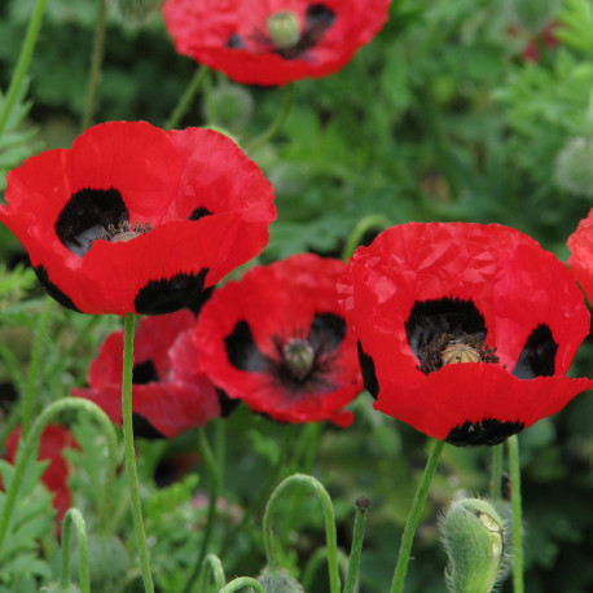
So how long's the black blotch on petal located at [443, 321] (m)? ~0.022 meters
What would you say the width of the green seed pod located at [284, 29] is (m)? ~0.013 meters
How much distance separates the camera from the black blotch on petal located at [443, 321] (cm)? ~51.2 centimeters
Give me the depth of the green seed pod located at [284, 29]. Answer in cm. ~72.8 centimeters
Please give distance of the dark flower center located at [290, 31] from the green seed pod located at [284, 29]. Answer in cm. ~0.3 centimeters
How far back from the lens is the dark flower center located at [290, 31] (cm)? ~72.9 centimeters
